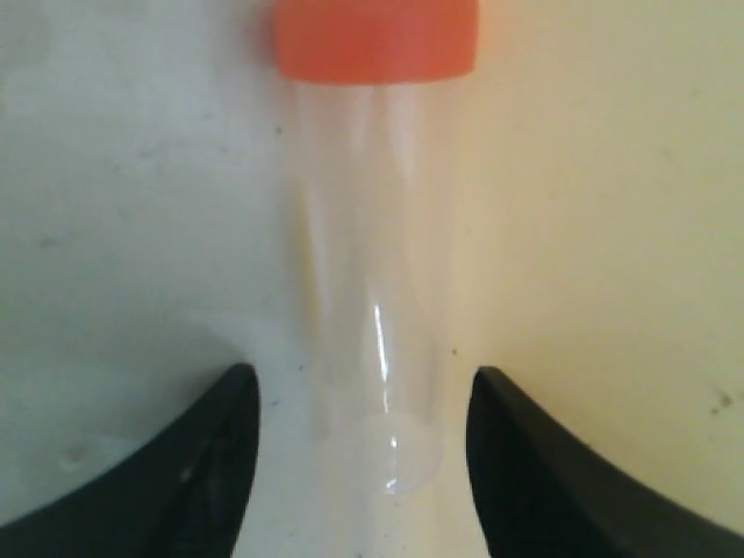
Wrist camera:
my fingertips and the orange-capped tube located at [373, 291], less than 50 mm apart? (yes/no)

yes

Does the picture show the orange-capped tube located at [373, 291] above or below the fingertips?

above

